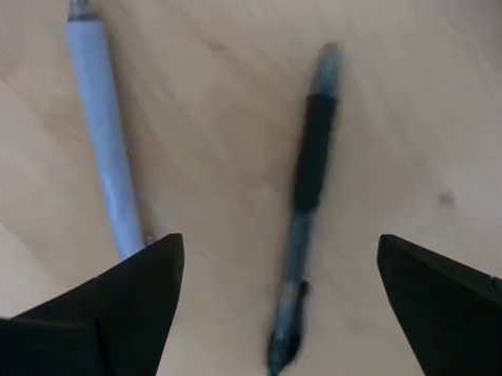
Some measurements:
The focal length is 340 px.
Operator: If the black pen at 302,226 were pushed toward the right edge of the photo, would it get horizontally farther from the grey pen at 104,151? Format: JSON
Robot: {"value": "yes"}
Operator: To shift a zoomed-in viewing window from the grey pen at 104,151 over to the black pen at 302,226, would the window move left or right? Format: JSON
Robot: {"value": "right"}
